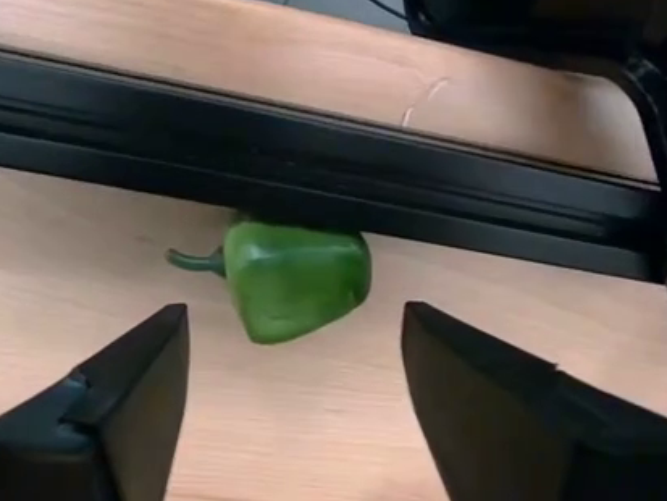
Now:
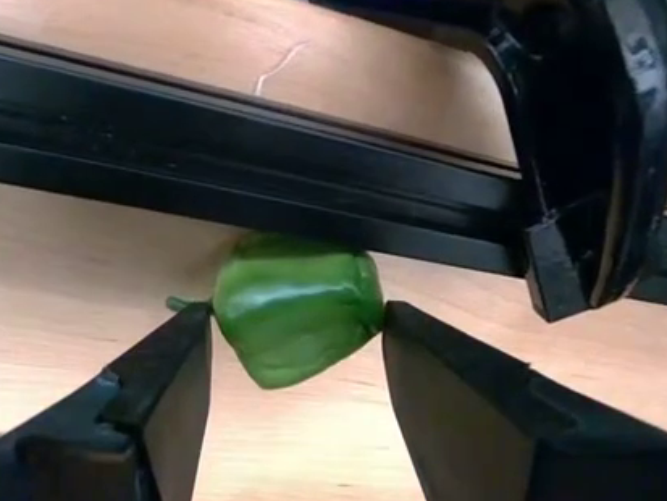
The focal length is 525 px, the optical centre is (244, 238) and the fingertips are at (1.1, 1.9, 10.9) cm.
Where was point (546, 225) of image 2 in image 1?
out of view
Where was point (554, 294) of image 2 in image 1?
out of view
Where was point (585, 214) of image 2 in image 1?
out of view
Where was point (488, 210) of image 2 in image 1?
[627, 220]
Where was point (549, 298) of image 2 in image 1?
out of view
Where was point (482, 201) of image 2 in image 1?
[620, 211]
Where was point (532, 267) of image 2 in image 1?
out of view
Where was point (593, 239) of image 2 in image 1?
out of view
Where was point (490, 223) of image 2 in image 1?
[628, 232]
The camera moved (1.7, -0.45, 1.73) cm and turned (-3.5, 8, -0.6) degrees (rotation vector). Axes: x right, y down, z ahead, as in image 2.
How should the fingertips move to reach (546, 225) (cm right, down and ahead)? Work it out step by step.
In image 1: out of view, so can't triangulate
Depth ≈ 9.7 cm
Right of the camera = (x - centre x) · depth / focal length = (546 - 244) · 9.7 / 525 = 5.6 cm
Down from the camera = (y - centre y) · depth / focal length = (225 - 238) · 9.7 / 525 = -0.2 cm
From the fingertips = (right, down, depth) - fingertips = (5.6, -0.2, 9.7) - (1.1, 1.9, 10.9) = (4.5, -2.1, -1.2) cm
Would closing now pinch that exact spot? no
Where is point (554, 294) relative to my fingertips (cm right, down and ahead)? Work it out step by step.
In image 1: out of view, so can't triangulate
Depth ≈ 10.3 cm
Right of the camera = (x - centre x) · depth / focal length = (554 - 244) · 10.3 / 525 = 6.1 cm
Down from the camera = (y - centre y) · depth / focal length = (294 - 238) · 10.3 / 525 = 1.1 cm
From the fingertips = (right, down, depth) - fingertips = (6.1, 1.1, 10.3) - (1.1, 1.9, 10.9) = (5.0, -0.8, -0.6) cm
Would closing now pinch that exact spot? no
